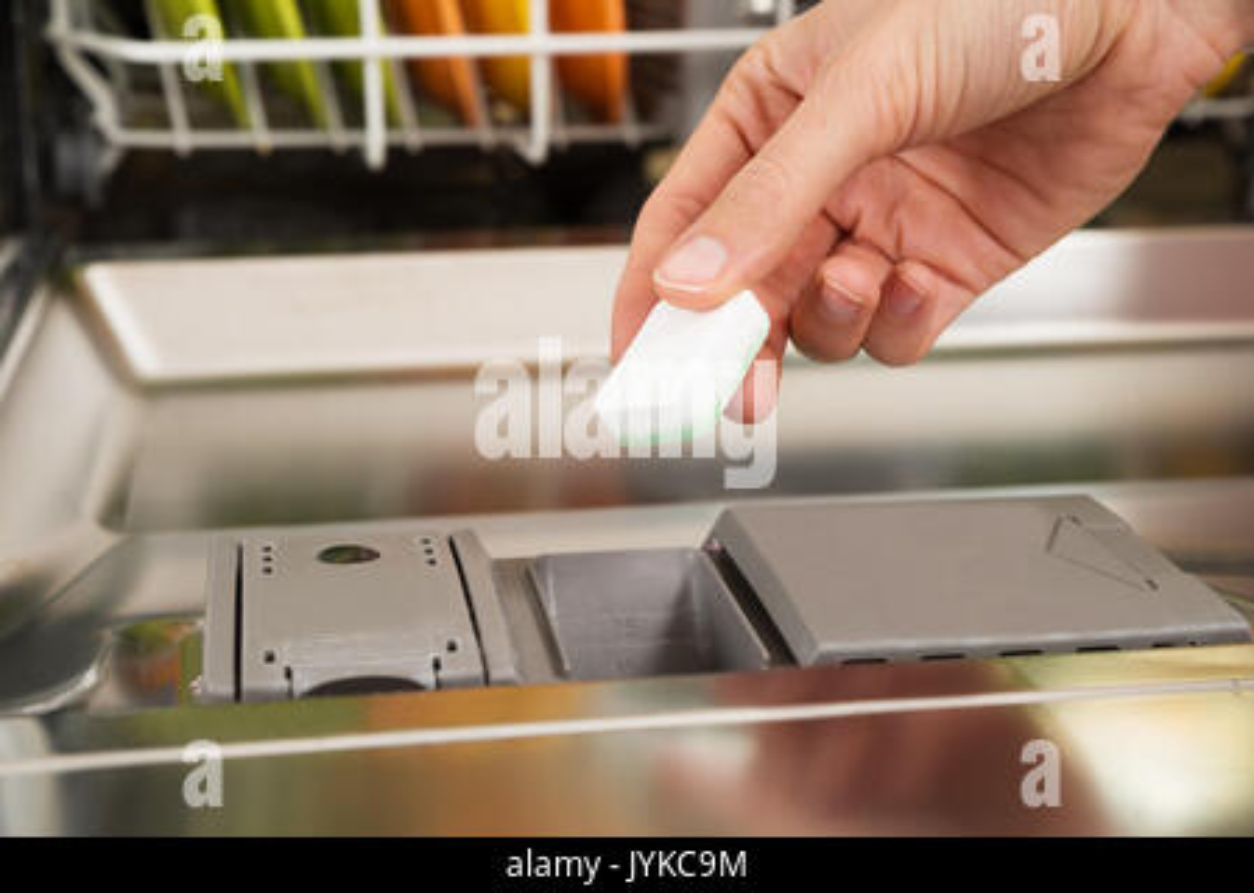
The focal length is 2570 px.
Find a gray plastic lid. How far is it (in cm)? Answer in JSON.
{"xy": [964, 581], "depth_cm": 48.3}
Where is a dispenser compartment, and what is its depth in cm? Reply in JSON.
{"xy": [643, 615], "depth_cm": 51.6}
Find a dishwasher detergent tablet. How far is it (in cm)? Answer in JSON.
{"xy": [682, 369], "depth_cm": 44.5}
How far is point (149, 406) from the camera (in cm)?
61.2
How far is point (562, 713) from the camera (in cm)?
43.0
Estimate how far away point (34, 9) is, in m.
0.64
